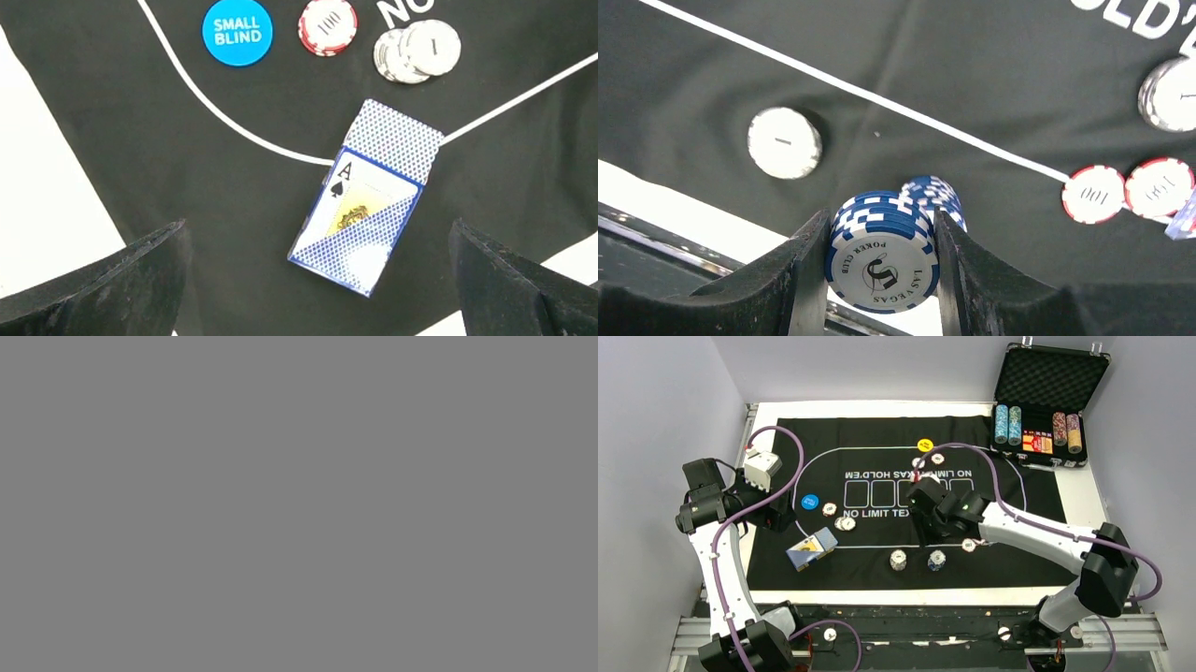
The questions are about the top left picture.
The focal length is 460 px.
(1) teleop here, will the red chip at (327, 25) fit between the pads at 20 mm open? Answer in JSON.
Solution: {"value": false}
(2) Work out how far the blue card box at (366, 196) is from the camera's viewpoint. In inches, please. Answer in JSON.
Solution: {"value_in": 12.8}
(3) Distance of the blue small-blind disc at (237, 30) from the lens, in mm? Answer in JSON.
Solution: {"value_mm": 332}
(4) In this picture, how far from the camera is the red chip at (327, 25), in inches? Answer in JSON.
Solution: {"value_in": 13.0}
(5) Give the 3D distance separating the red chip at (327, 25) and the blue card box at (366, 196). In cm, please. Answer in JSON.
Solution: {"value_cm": 12.8}
